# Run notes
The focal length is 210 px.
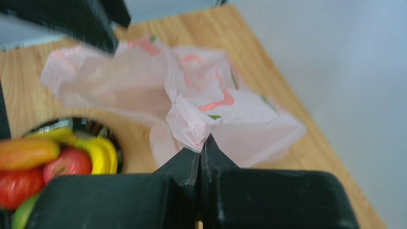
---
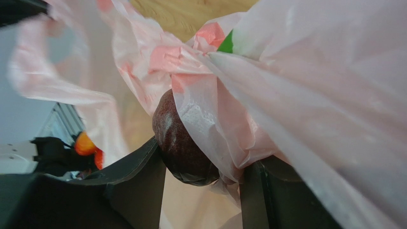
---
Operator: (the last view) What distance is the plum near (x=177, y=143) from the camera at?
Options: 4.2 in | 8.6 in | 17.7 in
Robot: 4.2 in
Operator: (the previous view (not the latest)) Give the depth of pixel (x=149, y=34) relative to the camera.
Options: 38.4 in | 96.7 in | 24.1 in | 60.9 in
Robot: 24.1 in
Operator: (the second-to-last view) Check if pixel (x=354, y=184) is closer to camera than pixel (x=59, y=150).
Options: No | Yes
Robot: No
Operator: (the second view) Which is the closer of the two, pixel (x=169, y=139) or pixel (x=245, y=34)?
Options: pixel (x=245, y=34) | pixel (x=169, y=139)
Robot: pixel (x=169, y=139)
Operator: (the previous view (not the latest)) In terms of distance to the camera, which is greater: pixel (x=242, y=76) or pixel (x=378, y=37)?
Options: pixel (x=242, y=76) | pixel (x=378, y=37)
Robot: pixel (x=242, y=76)
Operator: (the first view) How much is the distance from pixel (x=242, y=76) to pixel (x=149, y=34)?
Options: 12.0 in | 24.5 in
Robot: 12.0 in
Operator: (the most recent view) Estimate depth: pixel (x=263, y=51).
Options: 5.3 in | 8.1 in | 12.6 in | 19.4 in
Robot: 5.3 in
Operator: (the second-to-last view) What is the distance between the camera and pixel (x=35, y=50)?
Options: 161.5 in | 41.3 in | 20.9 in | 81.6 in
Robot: 20.9 in
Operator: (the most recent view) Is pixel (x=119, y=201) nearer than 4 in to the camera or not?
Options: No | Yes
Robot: Yes
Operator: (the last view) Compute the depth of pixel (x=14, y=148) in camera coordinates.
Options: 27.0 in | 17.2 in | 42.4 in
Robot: 17.2 in
